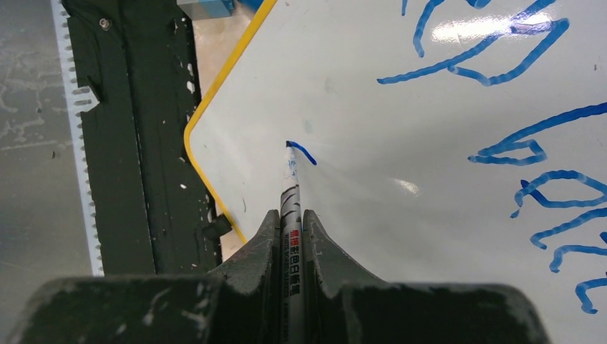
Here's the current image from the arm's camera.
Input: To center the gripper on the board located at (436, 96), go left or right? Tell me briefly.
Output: It's right for the board.
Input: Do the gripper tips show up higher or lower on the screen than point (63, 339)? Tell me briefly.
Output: The gripper tips are higher in the picture.
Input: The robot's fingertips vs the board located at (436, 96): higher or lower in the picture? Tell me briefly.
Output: In the picture, the robot's fingertips appear lower than the board located at (436, 96).
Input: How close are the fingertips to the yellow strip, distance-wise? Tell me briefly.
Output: The gap is 11.4 centimetres.
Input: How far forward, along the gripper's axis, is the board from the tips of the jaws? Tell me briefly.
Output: 2.7 centimetres in the pointing direction.
